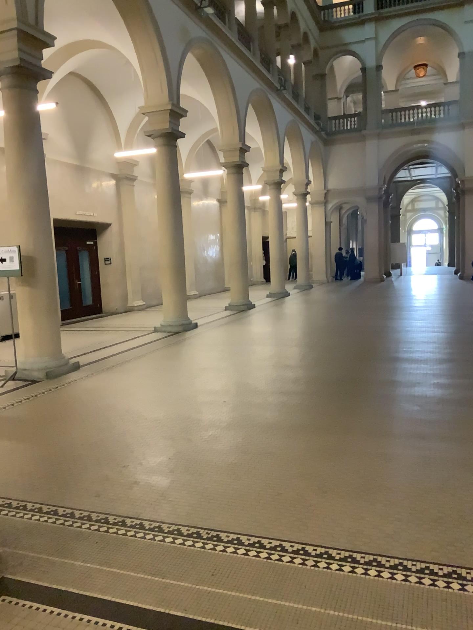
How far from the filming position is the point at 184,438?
14.7 feet

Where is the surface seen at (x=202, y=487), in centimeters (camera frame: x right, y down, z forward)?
(-23, 121, 354)

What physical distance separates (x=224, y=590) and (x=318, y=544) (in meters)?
0.61

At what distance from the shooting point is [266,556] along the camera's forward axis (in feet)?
8.85

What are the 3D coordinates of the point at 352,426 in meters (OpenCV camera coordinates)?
(1.02, 1.03, 4.58)

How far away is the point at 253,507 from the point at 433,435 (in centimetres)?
180

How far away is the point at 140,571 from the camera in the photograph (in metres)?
2.62

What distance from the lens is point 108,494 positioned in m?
3.47

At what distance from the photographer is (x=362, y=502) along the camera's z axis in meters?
3.24

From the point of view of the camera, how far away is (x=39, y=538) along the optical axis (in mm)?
2973

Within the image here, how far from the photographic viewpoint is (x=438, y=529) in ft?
9.48

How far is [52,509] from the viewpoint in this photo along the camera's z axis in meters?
3.31

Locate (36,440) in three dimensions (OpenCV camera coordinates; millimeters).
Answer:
(-1719, 1148, 4531)

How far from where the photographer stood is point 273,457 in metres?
3.99
